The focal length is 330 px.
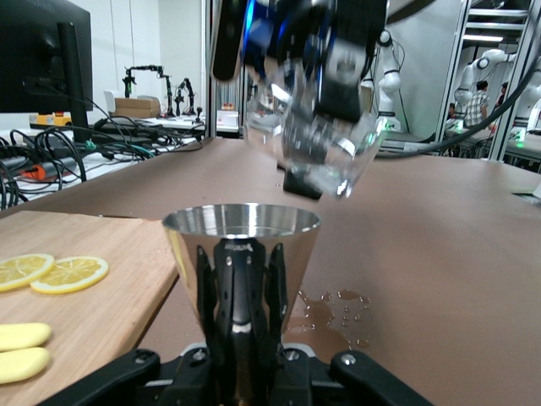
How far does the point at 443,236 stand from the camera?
0.478 metres

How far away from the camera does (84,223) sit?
39.2 centimetres

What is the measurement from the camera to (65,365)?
0.623ft

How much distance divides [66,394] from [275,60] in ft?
0.712

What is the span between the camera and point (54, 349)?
20.0cm

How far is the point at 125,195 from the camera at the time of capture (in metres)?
0.557

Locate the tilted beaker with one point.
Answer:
(308, 139)

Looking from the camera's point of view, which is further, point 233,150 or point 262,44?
point 233,150

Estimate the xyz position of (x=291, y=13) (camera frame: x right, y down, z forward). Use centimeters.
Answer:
(1.2, -12.7, 21.3)

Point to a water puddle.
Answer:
(334, 309)

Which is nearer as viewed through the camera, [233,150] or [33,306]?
[33,306]

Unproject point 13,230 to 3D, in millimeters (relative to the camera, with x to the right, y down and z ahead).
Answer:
(-287, 26, 360)

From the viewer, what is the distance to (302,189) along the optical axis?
25.0cm

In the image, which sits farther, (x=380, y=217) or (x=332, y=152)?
(x=380, y=217)

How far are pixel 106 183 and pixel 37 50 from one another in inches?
19.20

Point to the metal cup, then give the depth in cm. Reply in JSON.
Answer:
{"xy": [240, 241], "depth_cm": 8.0}

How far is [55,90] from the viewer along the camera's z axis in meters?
0.892

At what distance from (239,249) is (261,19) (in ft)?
0.690

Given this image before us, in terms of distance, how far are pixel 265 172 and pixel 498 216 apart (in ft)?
1.638

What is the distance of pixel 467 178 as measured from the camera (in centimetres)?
92.7
